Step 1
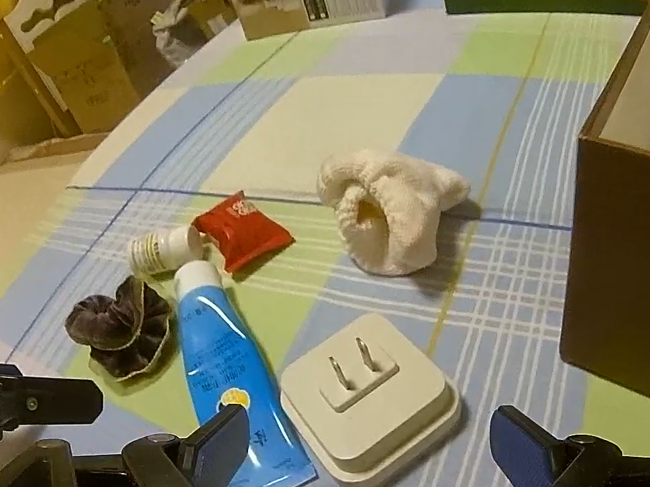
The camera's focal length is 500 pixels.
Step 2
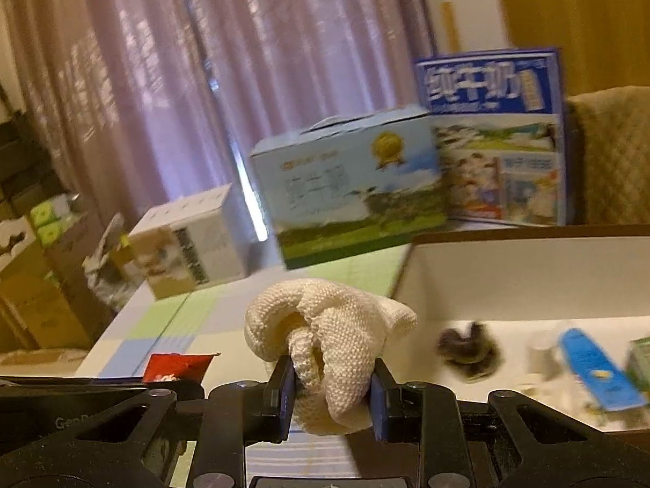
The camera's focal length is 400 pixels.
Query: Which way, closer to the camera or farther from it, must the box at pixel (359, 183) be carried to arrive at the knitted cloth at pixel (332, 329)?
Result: Closer
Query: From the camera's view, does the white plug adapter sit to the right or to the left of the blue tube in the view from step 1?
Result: Right
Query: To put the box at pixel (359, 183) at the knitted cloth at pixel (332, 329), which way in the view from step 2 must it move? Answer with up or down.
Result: Down
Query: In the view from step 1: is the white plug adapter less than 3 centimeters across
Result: No
